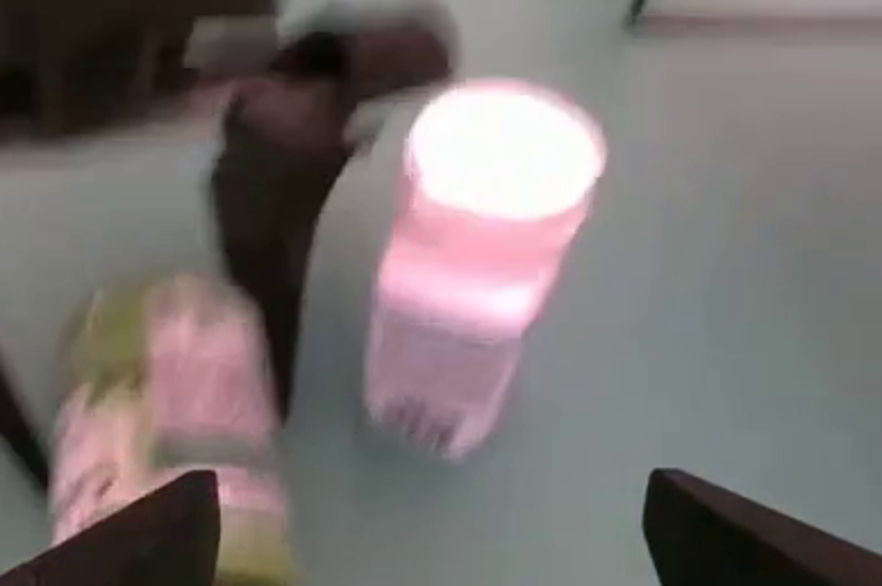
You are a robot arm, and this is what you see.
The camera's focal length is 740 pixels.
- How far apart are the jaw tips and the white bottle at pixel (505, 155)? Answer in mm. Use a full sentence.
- Measured at the fingertips, my distance to the white bottle at pixel (505, 155) is 75 millimeters.
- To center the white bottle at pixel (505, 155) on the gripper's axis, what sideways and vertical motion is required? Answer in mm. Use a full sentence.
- The alignment correction needed for the white bottle at pixel (505, 155) in gripper coordinates is 19 millimeters to the right and 45 millimeters up.
